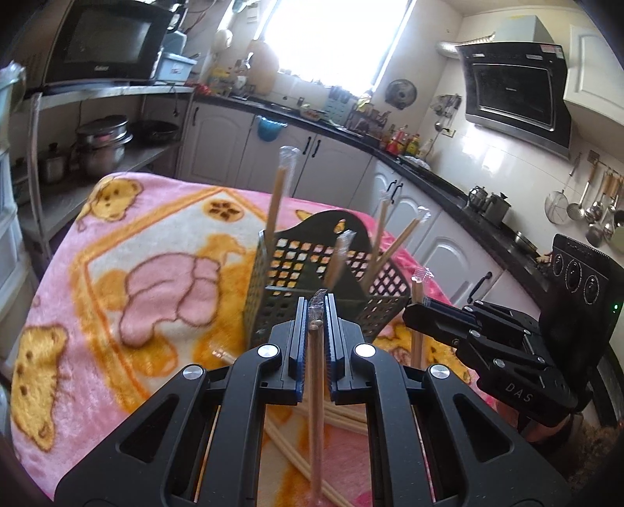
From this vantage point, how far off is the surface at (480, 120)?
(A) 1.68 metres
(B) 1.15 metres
(B)
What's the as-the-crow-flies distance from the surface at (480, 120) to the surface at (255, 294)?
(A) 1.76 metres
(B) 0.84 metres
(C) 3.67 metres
(A)
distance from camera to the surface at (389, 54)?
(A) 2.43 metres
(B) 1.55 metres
(B)
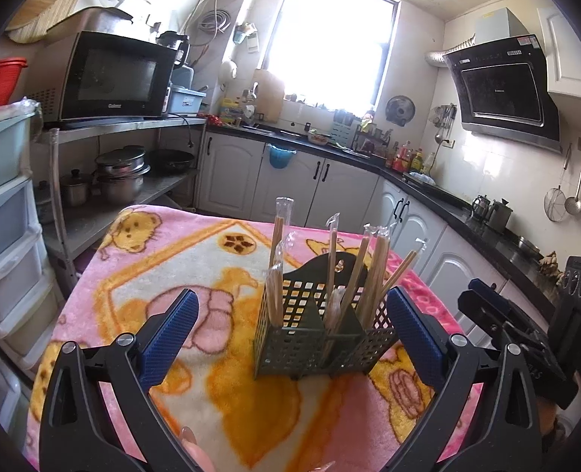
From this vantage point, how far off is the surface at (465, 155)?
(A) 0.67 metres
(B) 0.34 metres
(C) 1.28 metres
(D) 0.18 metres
(C)
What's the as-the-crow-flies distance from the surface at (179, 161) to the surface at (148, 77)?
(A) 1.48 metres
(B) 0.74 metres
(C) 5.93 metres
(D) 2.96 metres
(B)
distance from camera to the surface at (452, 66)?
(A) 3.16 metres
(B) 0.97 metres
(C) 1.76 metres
(B)
